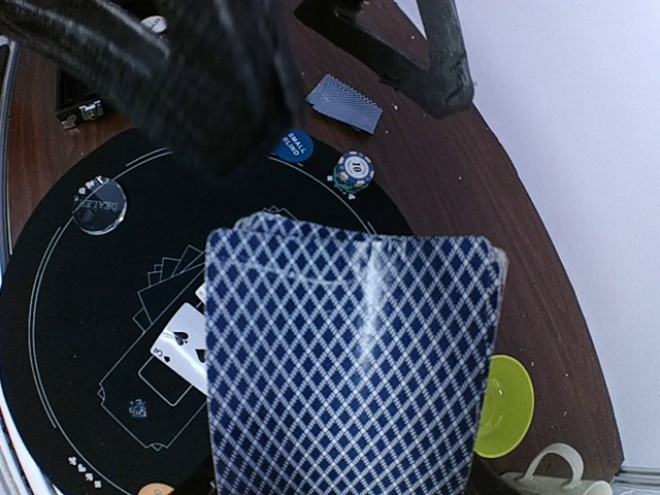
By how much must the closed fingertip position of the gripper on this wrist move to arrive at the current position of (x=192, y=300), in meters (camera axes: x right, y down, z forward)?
(-0.137, -0.002, 0.219)

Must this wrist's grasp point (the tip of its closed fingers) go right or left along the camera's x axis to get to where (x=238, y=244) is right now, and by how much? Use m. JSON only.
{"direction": "left", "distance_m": 0.019}

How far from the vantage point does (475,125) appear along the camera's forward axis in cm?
52.8

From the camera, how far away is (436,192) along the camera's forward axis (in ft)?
1.47

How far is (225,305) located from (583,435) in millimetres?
606

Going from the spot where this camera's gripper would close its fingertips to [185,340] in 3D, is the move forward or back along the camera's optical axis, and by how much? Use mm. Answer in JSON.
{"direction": "forward", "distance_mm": 198}

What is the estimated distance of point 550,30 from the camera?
38.4 cm

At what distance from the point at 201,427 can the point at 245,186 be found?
0.817ft

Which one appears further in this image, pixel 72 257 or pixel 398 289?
pixel 72 257

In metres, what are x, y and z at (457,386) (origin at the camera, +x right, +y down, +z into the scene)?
(0.023, 0.027, 0.060)

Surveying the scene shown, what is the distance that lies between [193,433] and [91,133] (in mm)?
348

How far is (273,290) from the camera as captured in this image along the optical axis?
6.2 cm

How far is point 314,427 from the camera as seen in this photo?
60 millimetres

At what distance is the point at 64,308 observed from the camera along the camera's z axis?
26.6 cm

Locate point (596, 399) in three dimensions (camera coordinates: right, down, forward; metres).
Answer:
(0.434, 0.257, 0.428)

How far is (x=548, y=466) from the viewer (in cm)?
36.5

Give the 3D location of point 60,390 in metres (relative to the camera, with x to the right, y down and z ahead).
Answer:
(-0.259, 0.138, 0.240)

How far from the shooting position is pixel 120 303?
0.945ft

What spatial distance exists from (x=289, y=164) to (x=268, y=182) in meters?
0.03

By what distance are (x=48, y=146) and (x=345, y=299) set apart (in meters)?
0.44

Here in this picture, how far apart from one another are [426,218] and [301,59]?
0.29 m

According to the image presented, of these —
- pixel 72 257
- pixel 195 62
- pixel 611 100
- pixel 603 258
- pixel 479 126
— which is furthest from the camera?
pixel 479 126

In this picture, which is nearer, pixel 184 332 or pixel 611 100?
pixel 184 332

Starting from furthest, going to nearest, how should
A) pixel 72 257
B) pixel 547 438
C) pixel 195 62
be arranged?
1. pixel 547 438
2. pixel 72 257
3. pixel 195 62

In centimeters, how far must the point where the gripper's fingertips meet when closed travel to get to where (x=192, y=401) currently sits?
24.7

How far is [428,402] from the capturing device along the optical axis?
0.199 feet

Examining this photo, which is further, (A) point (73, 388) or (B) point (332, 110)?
(B) point (332, 110)
